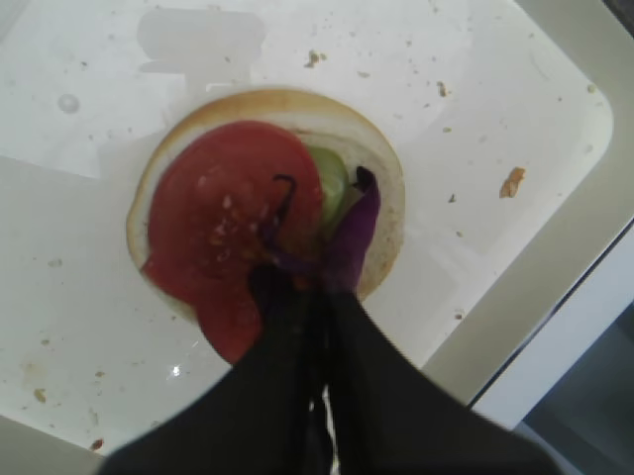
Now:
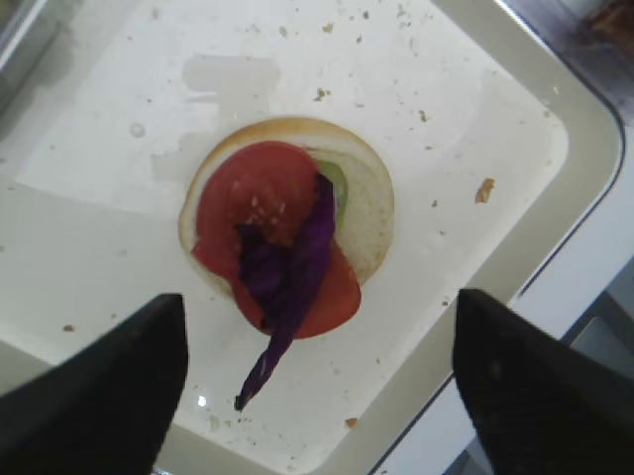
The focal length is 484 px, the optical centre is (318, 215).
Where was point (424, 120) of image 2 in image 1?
[443, 94]
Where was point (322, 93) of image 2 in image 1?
[315, 57]
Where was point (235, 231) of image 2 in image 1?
[200, 241]
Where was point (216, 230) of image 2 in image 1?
[176, 239]
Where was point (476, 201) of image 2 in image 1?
[502, 195]
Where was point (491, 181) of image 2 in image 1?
[521, 171]
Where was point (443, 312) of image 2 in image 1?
[456, 327]
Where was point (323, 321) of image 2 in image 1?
hidden
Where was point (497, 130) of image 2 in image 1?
[531, 108]
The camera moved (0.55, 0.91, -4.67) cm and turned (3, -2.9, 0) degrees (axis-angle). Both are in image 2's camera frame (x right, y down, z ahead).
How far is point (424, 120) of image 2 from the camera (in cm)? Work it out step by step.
In image 1: (443, 94)
Lens distortion: small
With the camera's turn undone = (443, 94) rotated by (-3, 2.9, 0) degrees = (468, 119)
Disparity in x = 468 − 424 = 44 px
Pixels from centre = 468 − 318 = 150 px
Depth = (focal length × move right − pixels from centre × move ahead) ÷ disparity = (484 × 0.55 − 150 × (-4.67)) ÷ 44 = (266.2 − (-700.5)) ÷ 44 = 966.7 ÷ 44 = 22.0 cm
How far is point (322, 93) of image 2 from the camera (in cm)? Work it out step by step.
In image 1: (315, 57)
Lens distortion: small
With the camera's turn undone = (315, 57) rotated by (-3, 2.9, 0) degrees = (339, 84)
Disparity in x = 339 − 322 = 17 px
Pixels from centre = 339 − 318 = 21 px
Depth = (focal length × move right − pixels from centre × move ahead) ÷ disparity = (484 × 0.55 − 21 × (-4.67)) ÷ 17 = (266.2 − (-98.07)) ÷ 17 = 364.27 ÷ 17 = 21.4 cm
